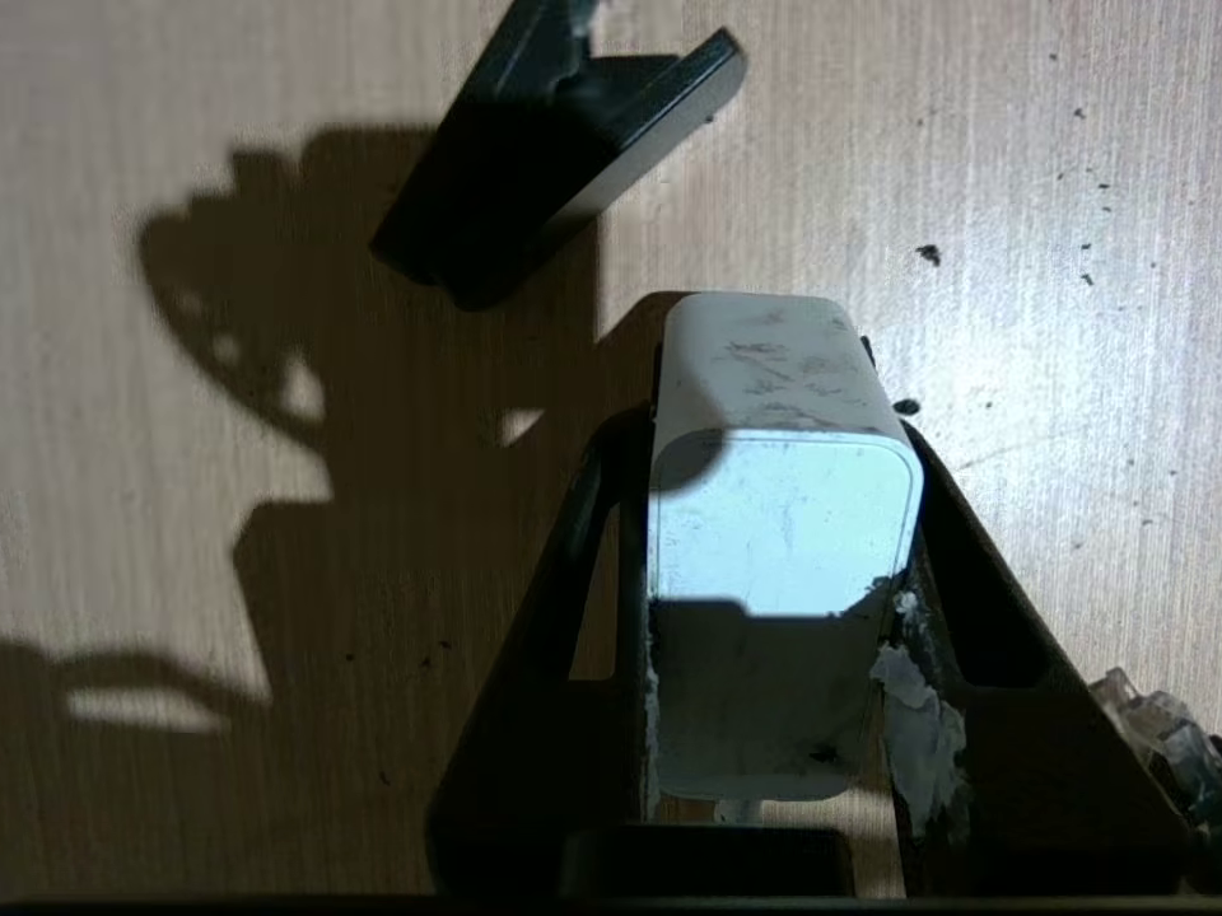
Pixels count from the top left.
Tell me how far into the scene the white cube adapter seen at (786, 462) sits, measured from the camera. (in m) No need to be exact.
0.09 metres
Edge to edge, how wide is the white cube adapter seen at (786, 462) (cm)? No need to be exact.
3 centimetres
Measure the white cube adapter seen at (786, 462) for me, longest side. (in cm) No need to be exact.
7 centimetres
